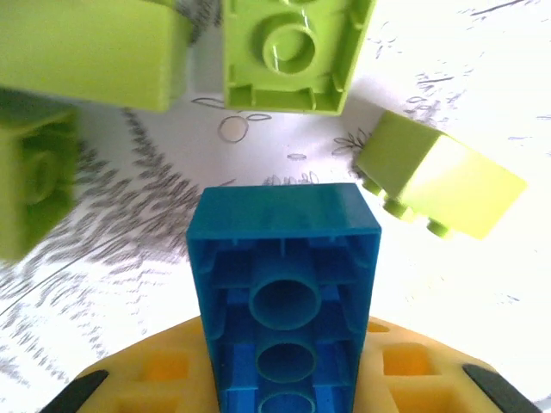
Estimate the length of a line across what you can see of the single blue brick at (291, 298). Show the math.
Physical span ≈ 3.1 cm
Edges: (198, 298), (371, 298)
Span in pixels = 371 − 198 = 173 px
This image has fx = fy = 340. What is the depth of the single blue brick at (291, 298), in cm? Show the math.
Distance from the camera = focal length × physical span ÷ span in pixels = 340 × 3.1 ÷ 173 = 6.1 cm
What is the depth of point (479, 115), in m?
0.11
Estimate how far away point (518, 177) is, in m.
0.08
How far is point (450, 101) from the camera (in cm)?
10.4
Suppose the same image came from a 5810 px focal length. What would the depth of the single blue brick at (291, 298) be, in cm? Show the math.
Distance from the camera = focal length × physical span ÷ span in pixels = 5810 × 3.1 ÷ 173 = 104.1 cm
